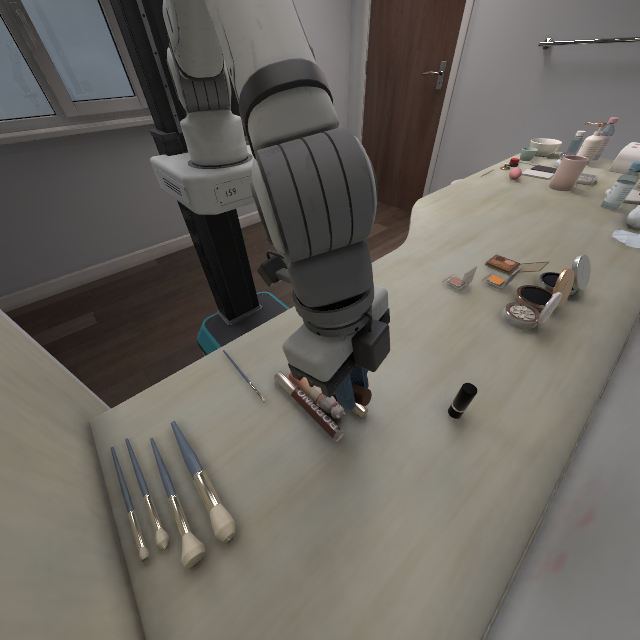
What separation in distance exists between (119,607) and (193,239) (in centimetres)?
99.1

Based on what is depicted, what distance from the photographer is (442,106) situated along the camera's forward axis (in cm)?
205.4

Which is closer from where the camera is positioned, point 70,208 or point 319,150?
point 319,150

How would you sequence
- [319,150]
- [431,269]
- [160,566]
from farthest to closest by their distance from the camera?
1. [431,269]
2. [160,566]
3. [319,150]

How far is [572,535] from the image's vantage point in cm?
23.0

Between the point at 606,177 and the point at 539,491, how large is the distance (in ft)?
4.45

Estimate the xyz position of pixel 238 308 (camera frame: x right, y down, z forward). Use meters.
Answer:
(-0.362, -0.051, 1.217)

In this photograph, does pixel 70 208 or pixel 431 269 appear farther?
pixel 70 208

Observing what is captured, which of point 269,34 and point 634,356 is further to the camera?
point 634,356

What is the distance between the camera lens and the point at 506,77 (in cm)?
171.7

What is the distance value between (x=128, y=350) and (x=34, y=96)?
9.348ft

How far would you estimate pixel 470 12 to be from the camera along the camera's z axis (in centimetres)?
169.2

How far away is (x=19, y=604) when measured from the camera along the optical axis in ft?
0.54

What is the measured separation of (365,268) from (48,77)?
230.2 cm

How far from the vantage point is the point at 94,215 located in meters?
1.82

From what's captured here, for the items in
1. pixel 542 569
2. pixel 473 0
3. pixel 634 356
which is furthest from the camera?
pixel 473 0

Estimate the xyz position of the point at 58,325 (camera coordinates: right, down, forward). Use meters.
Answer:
(-1.583, 0.033, 1.660)

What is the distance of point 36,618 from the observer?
169 mm

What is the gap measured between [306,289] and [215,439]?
0.28 metres

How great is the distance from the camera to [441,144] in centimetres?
217.8

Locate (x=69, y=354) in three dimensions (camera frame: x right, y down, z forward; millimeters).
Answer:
(-1361, 187, 1490)

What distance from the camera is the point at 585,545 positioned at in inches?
8.15

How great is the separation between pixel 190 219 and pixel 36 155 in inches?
55.77
